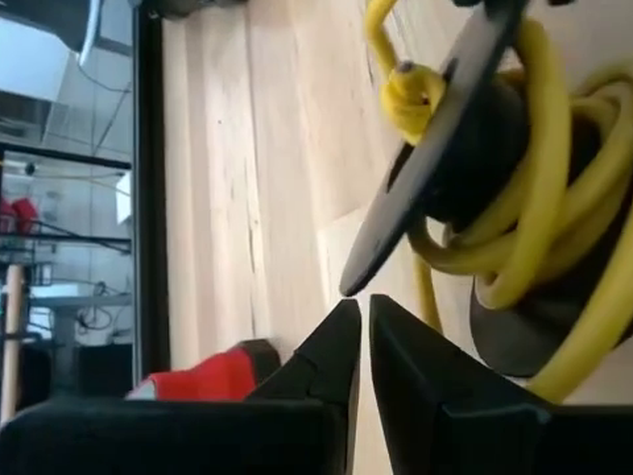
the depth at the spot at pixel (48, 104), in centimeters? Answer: 395.0cm
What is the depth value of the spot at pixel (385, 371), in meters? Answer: 0.089m
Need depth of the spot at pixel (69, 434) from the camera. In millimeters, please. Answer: 34mm
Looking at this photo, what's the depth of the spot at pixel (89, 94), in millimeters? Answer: 3066mm
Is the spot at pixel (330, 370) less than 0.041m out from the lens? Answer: no
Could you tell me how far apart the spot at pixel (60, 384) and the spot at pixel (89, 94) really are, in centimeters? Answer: 206.9cm
